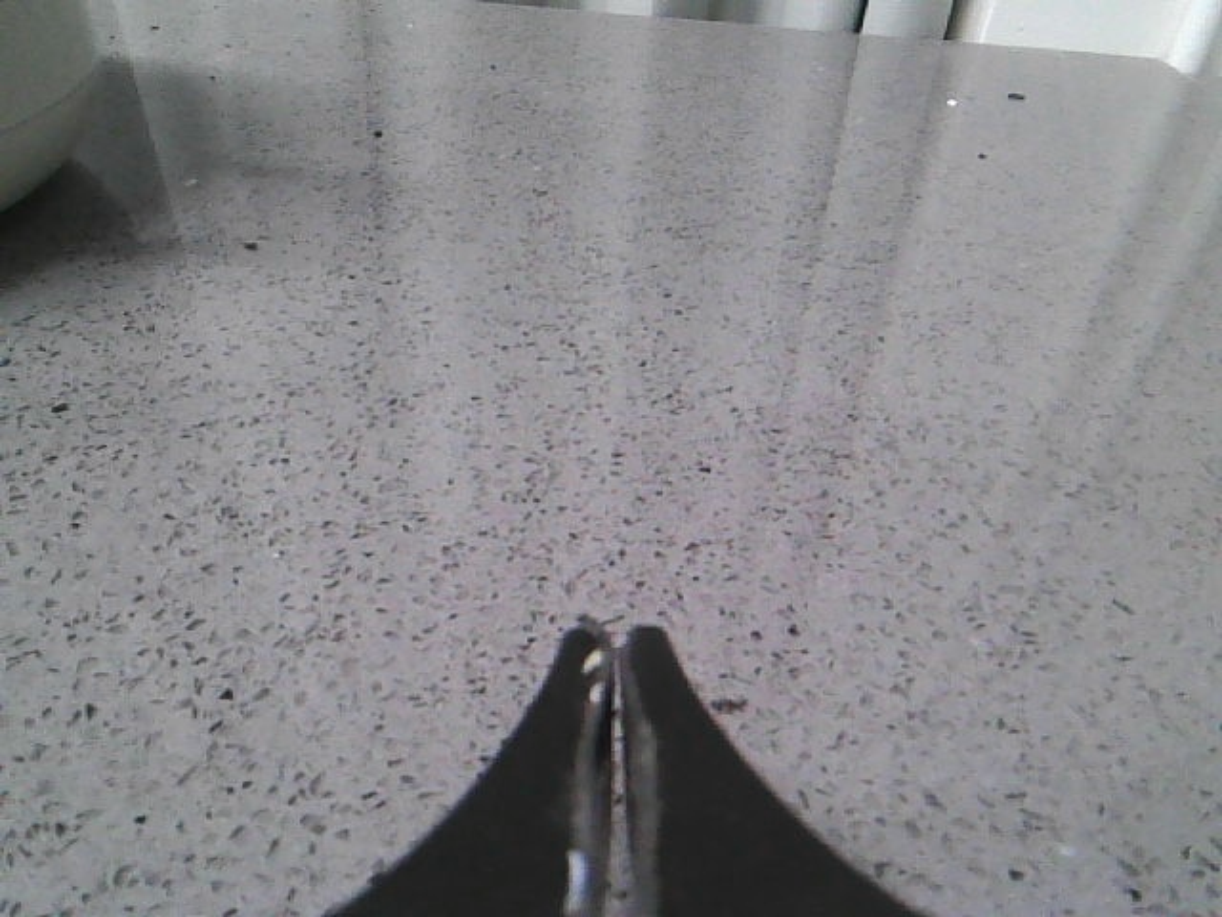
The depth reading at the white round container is 25.8 cm.
